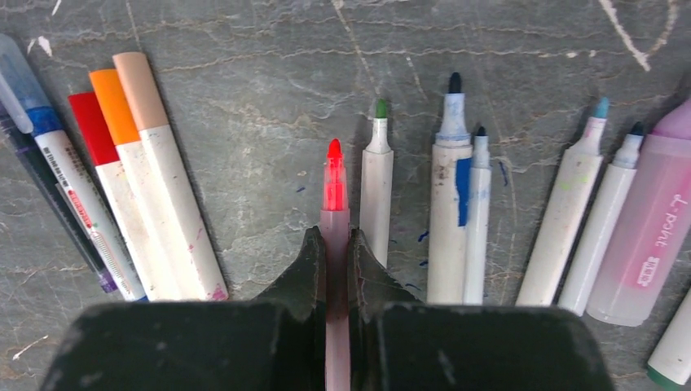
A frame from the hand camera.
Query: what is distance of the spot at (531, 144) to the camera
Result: Approx. 14.1 centimeters
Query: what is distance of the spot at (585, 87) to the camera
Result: Approx. 13.2 centimeters
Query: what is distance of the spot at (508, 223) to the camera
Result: Approx. 15.2 centimeters
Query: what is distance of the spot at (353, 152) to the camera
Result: Approx. 14.9 centimeters
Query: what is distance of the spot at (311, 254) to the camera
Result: Approx. 11.1 centimeters
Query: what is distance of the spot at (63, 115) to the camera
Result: Approx. 15.9 centimeters
